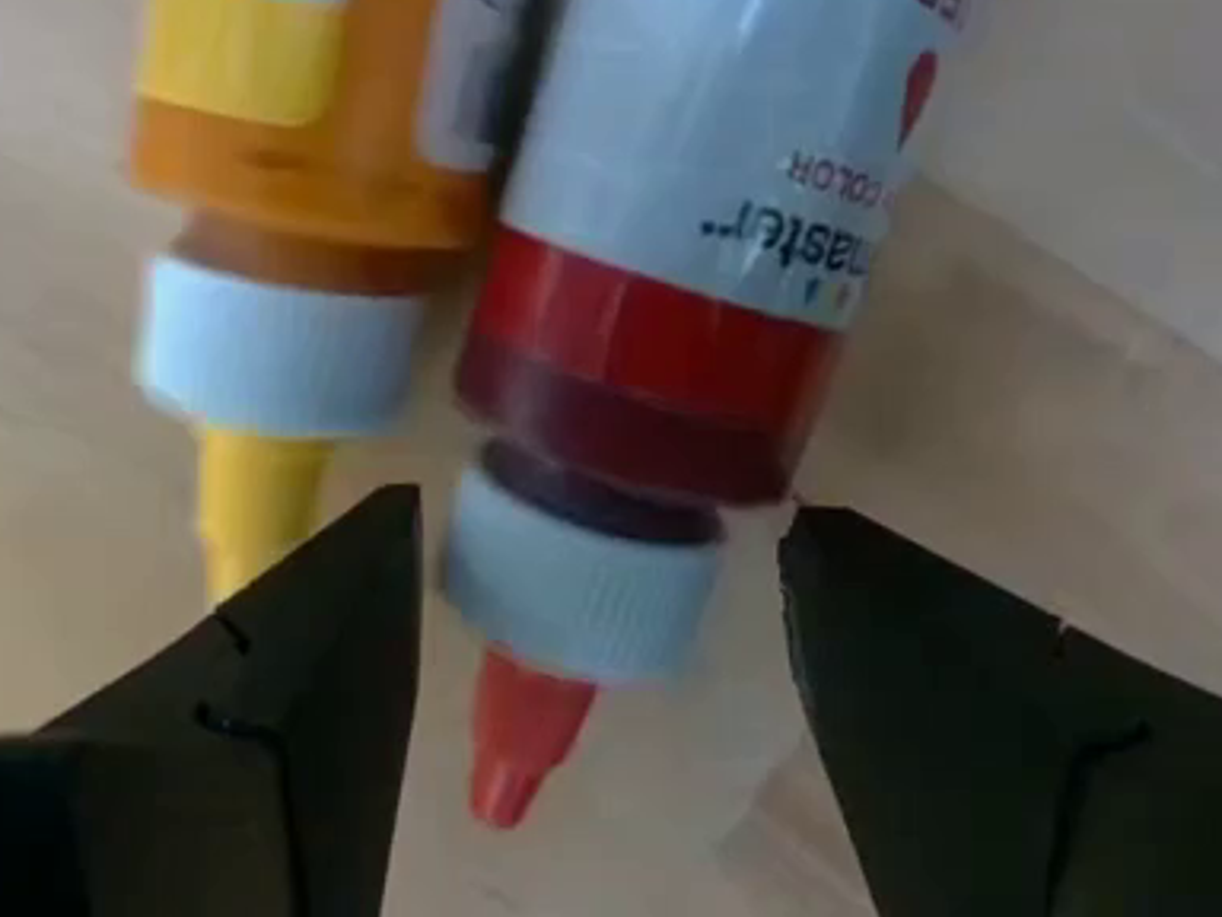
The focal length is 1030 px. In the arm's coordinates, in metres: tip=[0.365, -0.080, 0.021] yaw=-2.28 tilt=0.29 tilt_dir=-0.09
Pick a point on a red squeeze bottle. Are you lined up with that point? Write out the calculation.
Red squeeze bottle: at (771, 154)
Spot straight below the gripper: (616, 536)
Error right in the image ≈ 0.014 m
Error up in the image ≈ 0.038 m
Image right, in the arm's axes = (cos(yaw), sin(yaw)) = (cos(-2.28), sin(-2.28)) = (-0.651, -0.759)
Image up, in the arm's axes = (-sin(yaw), cos(yaw)) = (0.759, -0.651)
Move = error right × image right + error up × image up = 0.014 × (-0.651, -0.759) + 0.038 × (0.759, -0.651) = (0.020, -0.035) m
New position = tip + move = (0.365, -0.080) + (0.020, -0.035) = (0.385, -0.115) m
Distance to move = √(0.020² + (-0.035)²) = 0.040 m
Lined up (within 0.02 m)? 0.040 ≥ 0.02, so no
